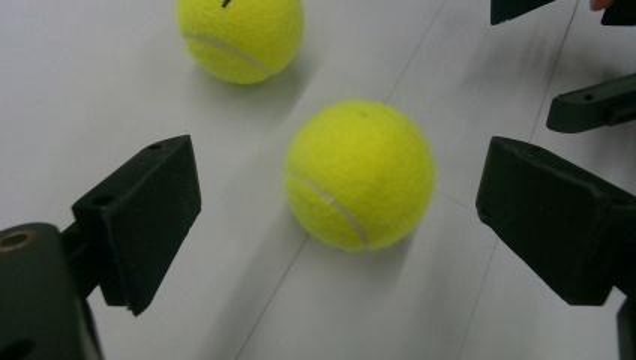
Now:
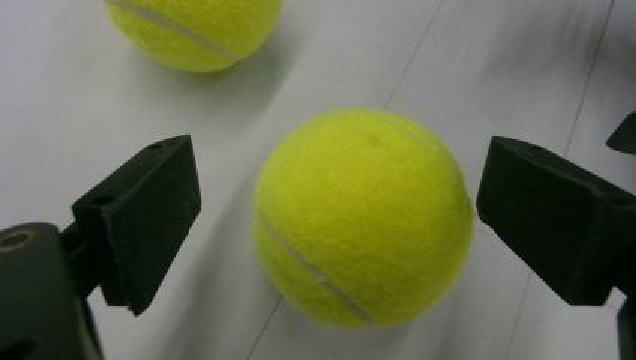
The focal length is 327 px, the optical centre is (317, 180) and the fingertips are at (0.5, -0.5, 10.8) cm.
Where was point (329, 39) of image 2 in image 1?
[338, 60]
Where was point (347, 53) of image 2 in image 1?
[352, 70]
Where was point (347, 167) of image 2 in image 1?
[345, 134]
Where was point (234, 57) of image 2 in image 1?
[269, 72]
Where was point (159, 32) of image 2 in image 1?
[221, 54]
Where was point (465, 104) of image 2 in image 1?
[446, 107]
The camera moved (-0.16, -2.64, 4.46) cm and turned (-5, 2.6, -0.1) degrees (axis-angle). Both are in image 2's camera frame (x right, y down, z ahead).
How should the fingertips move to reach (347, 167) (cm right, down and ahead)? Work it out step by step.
Match in image 1: (345, 134)
Lens distortion: small
Corrected for the turn = (345, 134) rotated by (5, -2.6, 0.1) degrees = (331, 105)
Disparity in y = 105 - 167 = -62 px
Pixels from centre = 105 - 180 = -75 px
Depth = (focal length * move down - pixels from centre * move ahead) / disparity = (327 * (-2.64) - (-75) * 4.46) / (-62) = (-863.28 - (-334.5)) / (-62) = -528.78 / (-62) = 8.5 cm
Right of the camera = (x - centre x) * depth / focal length = (347 - 317) * 8.5 / 327 = 0.8 cm
Down from the camera = (y - centre y) * depth / focal length = (167 - 180) * 8.5 / 327 = -0.3 cm
Offset = (right, down, depth) - fingertips = (0.8, -0.3, 8.5) - (0.5, -0.5, 10.8) = (0.3, 0.2, -2.3) cm
Between the fingers? yes
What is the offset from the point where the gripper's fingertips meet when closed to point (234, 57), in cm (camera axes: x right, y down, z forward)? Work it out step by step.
Match in image 1: (269, 72)
Lens distortion: small
Corrected for the turn = (269, 72) rotated by (5, -2.6, 0.1) degrees = (252, 38)
Disparity in y = 38 - 57 = -19 px
Pixels from centre = 38 - 180 = -142 px
Depth = (focal length * move down - pixels from centre * move ahead) / disparity = (327 * (-2.64) - (-142) * 4.46) / (-19) = (-863.28 - (-633.32)) / (-19) = -229.96 / (-19) = 12.1 cm
Right of the camera = (x - centre x) * depth / focal length = (234 - 317) * 12.1 / 327 = -3.1 cm
Down from the camera = (y - centre y) * depth / focal length = (57 - 180) * 12.1 / 327 = -4.6 cm
Offset = (right, down, depth) - fingertips = (-3.1, -4.6, 12.1) - (0.5, -0.5, 10.8) = (-3.6, -4.1, 1.3) cm
Between the fingers? no
